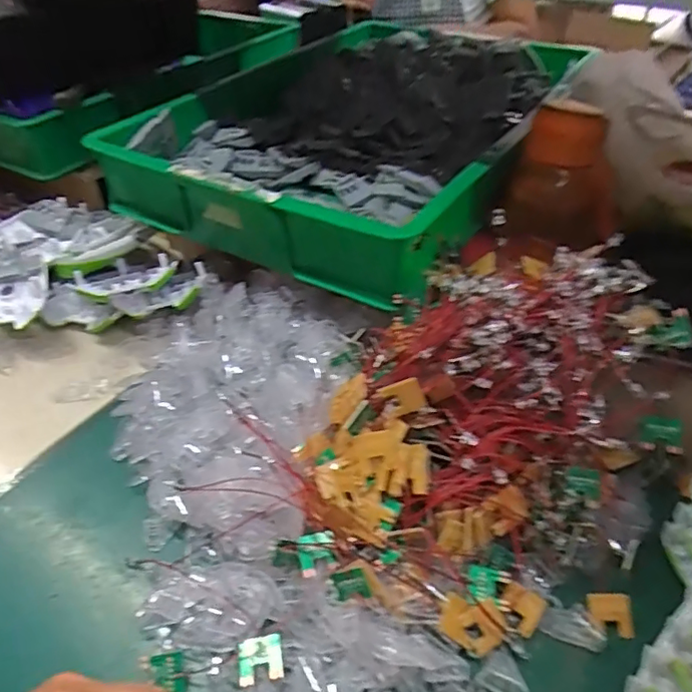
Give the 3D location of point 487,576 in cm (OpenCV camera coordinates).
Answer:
(9.3, 15.1, 36.6)

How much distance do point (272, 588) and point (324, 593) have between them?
0.112 feet

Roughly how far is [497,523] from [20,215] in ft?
2.020

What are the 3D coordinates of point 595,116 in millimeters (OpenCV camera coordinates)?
(192, -177, 431)

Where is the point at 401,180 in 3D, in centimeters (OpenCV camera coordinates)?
(5.3, -15.9, 53.4)

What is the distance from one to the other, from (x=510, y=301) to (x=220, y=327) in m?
0.277

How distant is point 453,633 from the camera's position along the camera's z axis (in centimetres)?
34.3

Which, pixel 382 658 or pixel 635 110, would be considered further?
pixel 635 110

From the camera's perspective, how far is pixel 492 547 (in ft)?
1.234

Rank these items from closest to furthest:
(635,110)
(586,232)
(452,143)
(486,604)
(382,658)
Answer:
(382,658), (486,604), (635,110), (586,232), (452,143)

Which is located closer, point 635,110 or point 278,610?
point 278,610

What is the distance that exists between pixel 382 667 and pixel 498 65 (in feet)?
2.310

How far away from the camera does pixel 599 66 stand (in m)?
0.583

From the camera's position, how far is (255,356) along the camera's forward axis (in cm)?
50.5

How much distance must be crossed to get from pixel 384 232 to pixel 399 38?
1.566 feet

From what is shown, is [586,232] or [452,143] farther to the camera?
[452,143]

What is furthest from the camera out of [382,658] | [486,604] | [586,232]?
[586,232]

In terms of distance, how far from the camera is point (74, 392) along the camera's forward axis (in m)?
0.519

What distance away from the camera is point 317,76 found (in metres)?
0.644

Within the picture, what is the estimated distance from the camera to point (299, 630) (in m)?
0.346

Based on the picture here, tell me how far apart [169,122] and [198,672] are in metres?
0.512

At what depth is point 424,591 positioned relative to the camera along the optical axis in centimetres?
35.7

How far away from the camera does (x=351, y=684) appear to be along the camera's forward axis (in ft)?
1.076
